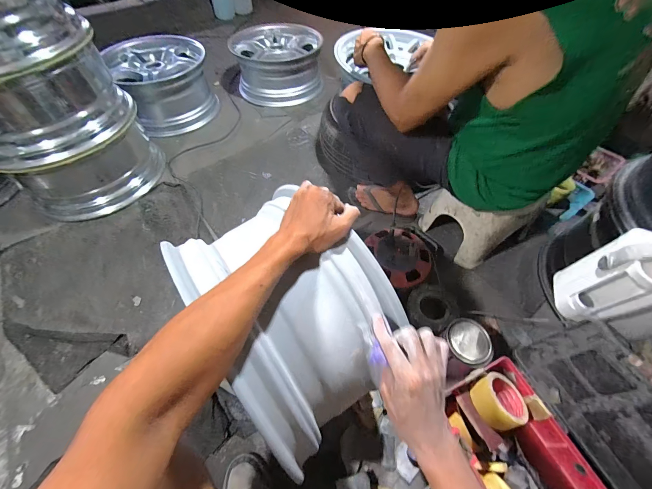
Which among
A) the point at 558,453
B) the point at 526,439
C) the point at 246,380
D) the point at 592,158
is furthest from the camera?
the point at 592,158

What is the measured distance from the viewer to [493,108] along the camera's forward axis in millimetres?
529

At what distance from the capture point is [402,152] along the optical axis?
0.716 m

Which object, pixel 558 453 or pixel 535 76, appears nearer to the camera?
pixel 535 76

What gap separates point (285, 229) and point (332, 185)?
0.738 meters

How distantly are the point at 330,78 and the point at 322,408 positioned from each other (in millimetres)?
1558

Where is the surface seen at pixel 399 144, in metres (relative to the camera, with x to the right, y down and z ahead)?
(0.182, -0.247, 0.702)

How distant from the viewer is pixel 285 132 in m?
1.261

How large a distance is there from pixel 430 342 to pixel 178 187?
1.031 meters

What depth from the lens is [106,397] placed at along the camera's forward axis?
0.206m

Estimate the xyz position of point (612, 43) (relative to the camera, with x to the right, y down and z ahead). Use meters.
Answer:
(0.394, -0.276, 0.388)

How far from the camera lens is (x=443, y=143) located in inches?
25.94

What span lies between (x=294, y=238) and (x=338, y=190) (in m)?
0.740

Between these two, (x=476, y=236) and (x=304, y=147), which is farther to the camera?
(x=304, y=147)

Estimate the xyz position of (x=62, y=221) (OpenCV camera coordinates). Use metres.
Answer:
(-0.924, -0.079, 0.993)

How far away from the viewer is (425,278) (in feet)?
2.578

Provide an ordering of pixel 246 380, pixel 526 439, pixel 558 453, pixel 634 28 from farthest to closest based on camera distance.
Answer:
pixel 526 439 → pixel 558 453 → pixel 634 28 → pixel 246 380

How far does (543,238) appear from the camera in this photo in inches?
36.51

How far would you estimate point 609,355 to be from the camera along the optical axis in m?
0.436

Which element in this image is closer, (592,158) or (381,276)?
(381,276)

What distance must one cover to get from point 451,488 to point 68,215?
1339mm

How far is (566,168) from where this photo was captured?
595mm

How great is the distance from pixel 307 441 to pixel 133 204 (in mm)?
1002
